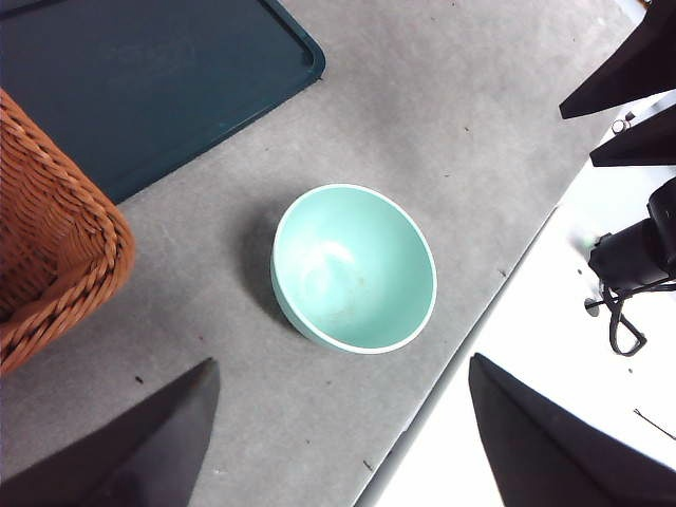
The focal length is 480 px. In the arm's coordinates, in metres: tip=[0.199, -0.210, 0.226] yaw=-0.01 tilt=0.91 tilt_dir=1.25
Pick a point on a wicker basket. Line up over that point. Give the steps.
Wicker basket: pixel (67, 240)
Where the gripper would land: (224, 453)
Offset right in the image ≈ -0.105 m
Offset up in the image ≈ 0.103 m
Image right, in the arm's axes = (cos(yaw), sin(yaw)) = (cos(-0.01), sin(-0.01)) = (1.000, -0.010)
Image up, in the arm's axes = (-sin(yaw), cos(yaw)) = (0.010, 1.000)
Move = offset right × image right + offset up × image up = -0.105 × (1.000, -0.010) + 0.103 × (0.010, 1.000) = (-0.104, 0.104) m
New position = tip + move = (0.199, -0.210) + (-0.104, 0.104) = (0.095, -0.106) m
Distance to move = √((-0.104)² + 0.104²) = 0.147 m
Lined up already (within 0.02 m)? 0.147 ≥ 0.02, so no
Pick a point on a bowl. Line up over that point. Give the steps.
Bowl: pixel (353, 269)
Where the gripper would land: (224, 453)
Offset right in the image ≈ 0.082 m
Offset up in the image ≈ 0.134 m
Image right, in the arm's axes = (cos(yaw), sin(yaw)) = (cos(-0.01), sin(-0.01)) = (1.000, -0.010)
Image up, in the arm's axes = (-sin(yaw), cos(yaw)) = (0.010, 1.000)
Move = offset right × image right + offset up × image up = 0.082 × (1.000, -0.010) + 0.134 × (0.010, 1.000) = (0.083, 0.133) m
New position = tip + move = (0.199, -0.210) + (0.083, 0.133) = (0.282, -0.077) m
Distance to move = √(0.083² + 0.133²) = 0.157 m
Lined up already (within 0.02 m)? 0.157 ≥ 0.02, so no
